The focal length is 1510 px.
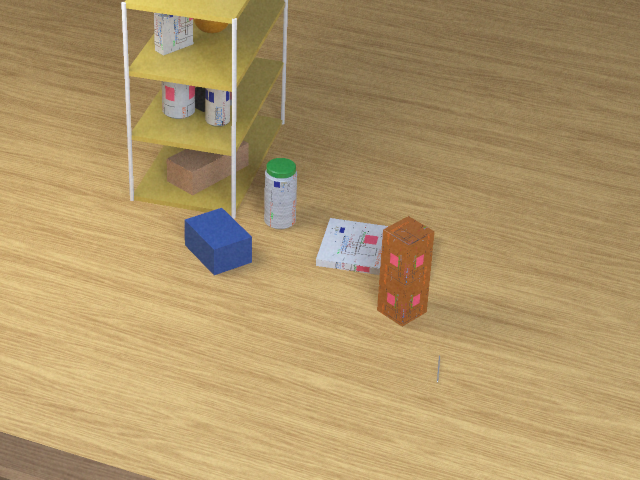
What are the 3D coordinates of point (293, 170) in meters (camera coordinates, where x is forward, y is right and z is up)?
(3.189, -0.056, 0.147)

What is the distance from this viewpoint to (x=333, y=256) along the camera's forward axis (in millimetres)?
3158

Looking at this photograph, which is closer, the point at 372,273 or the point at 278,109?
the point at 372,273

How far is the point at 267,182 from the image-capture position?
10.511 feet

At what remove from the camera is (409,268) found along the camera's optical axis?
9.590 ft

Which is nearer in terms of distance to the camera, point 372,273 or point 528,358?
point 528,358

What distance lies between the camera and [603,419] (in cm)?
279.7

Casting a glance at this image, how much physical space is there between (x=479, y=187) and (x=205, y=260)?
0.687 meters

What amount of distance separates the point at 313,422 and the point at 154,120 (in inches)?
34.20

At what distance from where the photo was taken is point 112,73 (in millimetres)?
3796

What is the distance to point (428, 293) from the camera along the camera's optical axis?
3014 mm

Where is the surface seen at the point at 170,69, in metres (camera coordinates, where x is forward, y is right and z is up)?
(3.160, -0.312, 0.356)

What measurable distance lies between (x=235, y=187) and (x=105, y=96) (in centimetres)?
61.8

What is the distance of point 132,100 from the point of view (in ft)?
12.107

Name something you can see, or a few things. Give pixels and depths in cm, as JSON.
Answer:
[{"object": "box", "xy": [172, 32], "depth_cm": 319.5}]

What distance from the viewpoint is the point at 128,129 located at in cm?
322.5

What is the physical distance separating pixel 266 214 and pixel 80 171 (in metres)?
0.470

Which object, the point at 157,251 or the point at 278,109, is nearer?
the point at 157,251
